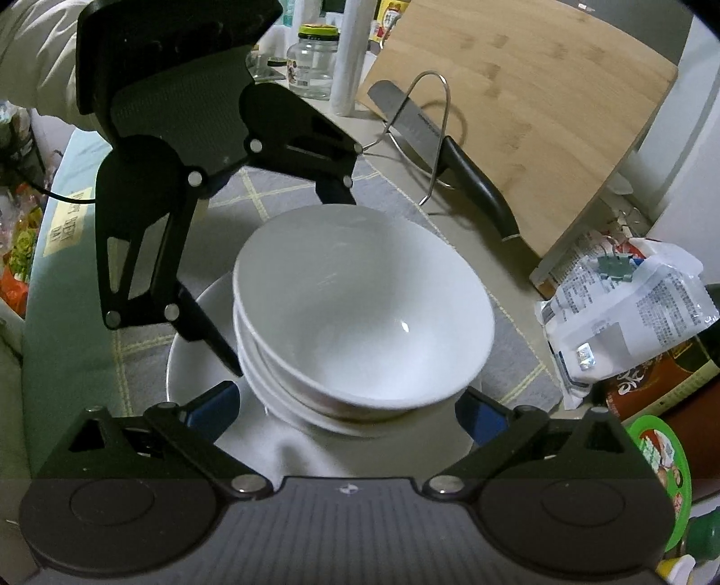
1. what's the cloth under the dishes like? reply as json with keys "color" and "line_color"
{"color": "grey", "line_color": "yellow"}
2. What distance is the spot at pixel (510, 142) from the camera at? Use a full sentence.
In this image, the depth of the spot at pixel (510, 142) is roughly 27.3 cm.
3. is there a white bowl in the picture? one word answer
yes
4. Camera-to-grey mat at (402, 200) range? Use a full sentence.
In this image, the depth of the grey mat at (402, 200) is roughly 36.5 cm.
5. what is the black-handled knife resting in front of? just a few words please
a wooden cutting board
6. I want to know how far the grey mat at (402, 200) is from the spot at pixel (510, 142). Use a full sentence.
The Euclidean distance from the grey mat at (402, 200) to the spot at pixel (510, 142) measures 14.0 cm.
